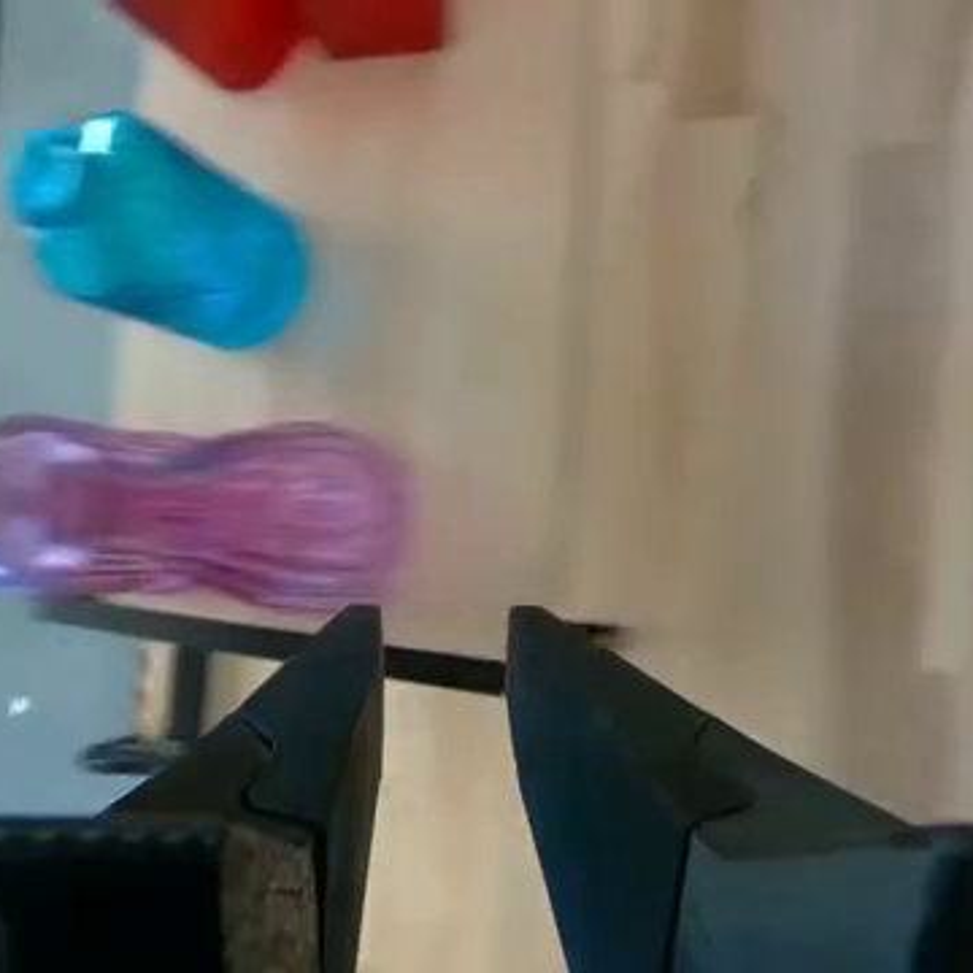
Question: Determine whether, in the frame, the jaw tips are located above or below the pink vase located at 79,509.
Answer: below

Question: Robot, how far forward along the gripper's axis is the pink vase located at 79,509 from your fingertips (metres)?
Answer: 0.157 m

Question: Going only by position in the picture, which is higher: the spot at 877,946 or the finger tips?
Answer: the finger tips

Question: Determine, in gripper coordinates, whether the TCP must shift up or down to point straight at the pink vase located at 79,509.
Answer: down

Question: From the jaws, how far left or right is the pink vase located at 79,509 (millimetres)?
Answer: left by 103 mm

